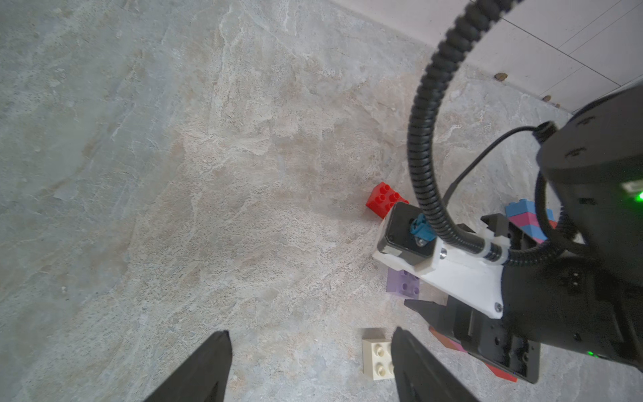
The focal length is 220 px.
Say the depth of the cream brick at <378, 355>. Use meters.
Its depth is about 0.223 metres.
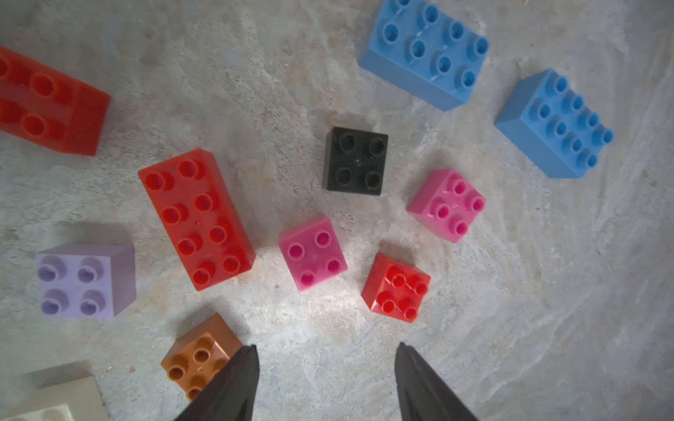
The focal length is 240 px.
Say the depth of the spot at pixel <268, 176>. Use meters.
Its depth is about 0.135 metres.
